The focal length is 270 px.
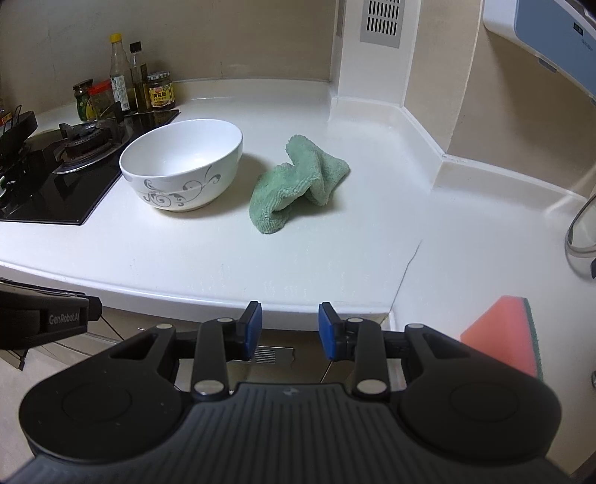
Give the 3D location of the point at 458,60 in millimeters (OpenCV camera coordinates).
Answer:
(234, -251, 274)

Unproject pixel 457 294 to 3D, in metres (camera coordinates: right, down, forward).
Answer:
(0.174, 0.056, 0.250)

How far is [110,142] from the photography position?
430 millimetres

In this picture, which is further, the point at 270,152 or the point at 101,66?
the point at 101,66

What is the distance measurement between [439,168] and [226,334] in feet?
1.238

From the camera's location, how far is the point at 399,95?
1.618 feet

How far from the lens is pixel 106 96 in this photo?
54.0 cm

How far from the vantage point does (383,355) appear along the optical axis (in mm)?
71

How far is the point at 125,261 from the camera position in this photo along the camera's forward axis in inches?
10.37

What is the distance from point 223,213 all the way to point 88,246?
0.584 ft

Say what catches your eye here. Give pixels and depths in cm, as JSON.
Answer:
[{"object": "orange sponge", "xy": [506, 335], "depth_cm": 14.6}]

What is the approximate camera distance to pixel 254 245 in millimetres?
287

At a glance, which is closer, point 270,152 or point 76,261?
point 76,261

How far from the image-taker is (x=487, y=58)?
0.765 feet

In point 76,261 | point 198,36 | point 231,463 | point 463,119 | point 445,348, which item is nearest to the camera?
point 231,463

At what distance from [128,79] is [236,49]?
283 millimetres

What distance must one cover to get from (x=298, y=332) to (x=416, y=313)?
0.374ft

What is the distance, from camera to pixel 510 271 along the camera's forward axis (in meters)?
0.272
